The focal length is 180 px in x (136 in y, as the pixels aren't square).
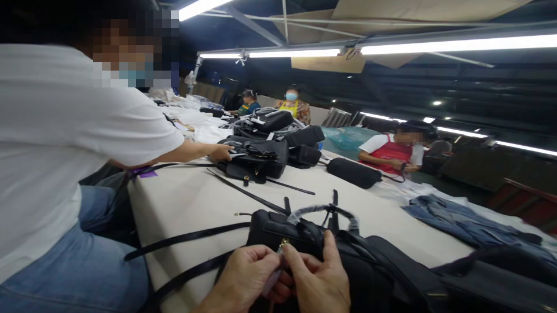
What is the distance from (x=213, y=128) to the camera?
115.5 cm

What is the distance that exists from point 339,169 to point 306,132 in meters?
0.357

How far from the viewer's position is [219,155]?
0.766m

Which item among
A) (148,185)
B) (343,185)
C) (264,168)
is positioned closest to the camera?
(148,185)

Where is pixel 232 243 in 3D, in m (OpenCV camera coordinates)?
(-0.114, 0.273, 0.464)

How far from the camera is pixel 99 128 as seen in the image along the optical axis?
0.238 m

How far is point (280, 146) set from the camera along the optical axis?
35.44 inches

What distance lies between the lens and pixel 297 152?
1.069 metres

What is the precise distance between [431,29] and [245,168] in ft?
4.571

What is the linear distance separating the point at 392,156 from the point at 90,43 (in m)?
2.066

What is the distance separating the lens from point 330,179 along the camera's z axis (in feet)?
3.702

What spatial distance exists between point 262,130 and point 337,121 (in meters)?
2.403

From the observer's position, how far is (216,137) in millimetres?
1059

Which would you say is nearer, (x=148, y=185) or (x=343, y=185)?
(x=148, y=185)

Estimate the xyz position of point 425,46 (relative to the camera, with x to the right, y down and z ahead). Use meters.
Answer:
(0.958, -0.969, 1.269)

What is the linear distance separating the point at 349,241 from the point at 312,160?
2.911ft

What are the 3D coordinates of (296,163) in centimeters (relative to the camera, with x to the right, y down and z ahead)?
(9.5, 4.8, 112.0)

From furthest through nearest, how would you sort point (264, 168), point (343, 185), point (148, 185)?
point (343, 185), point (264, 168), point (148, 185)

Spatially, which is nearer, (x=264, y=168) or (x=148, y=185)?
(x=148, y=185)

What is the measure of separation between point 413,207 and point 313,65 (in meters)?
1.710

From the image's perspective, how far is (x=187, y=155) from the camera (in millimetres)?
480

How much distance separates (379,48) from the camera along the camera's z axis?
1.276 m

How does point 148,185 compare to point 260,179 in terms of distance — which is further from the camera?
point 260,179
